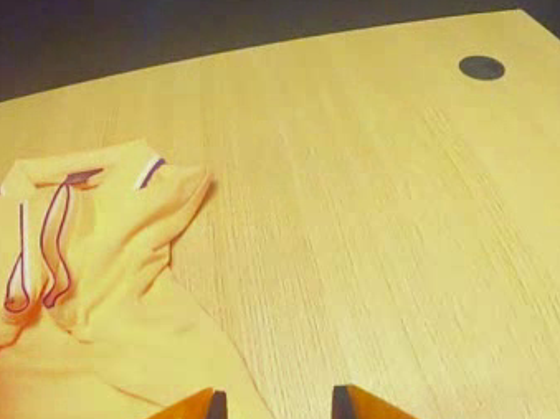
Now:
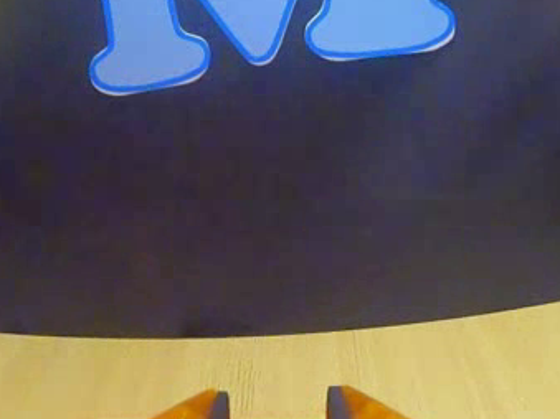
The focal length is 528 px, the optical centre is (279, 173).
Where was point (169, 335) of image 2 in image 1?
[46, 95]
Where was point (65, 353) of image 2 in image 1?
out of view
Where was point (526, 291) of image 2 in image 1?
[373, 14]
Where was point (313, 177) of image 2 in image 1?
out of view
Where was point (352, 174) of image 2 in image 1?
out of view
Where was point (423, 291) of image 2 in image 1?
[270, 16]
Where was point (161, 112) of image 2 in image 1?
out of view
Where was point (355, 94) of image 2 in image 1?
out of view
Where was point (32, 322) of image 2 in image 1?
out of view
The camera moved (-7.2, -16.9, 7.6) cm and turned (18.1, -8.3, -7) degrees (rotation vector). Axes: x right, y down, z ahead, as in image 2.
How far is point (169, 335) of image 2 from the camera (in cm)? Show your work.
In image 1: (46, 95)
Lens distortion: too large to triangulate
Depth by eye ≈ 64.0 cm
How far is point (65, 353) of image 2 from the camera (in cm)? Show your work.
In image 1: out of view, so can't triangulate
Depth by eye ≈ 60.1 cm
